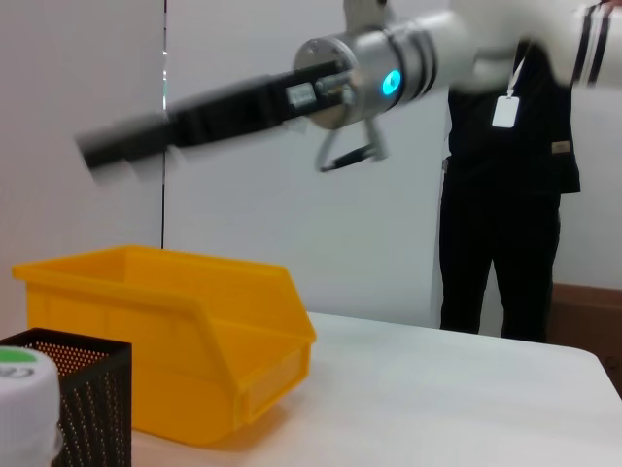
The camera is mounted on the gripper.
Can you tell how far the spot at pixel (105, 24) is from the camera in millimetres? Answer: 719
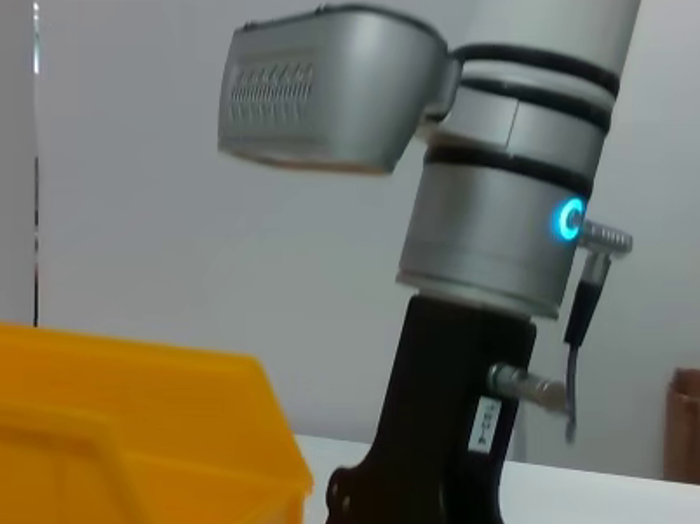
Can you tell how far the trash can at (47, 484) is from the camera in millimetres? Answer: 430
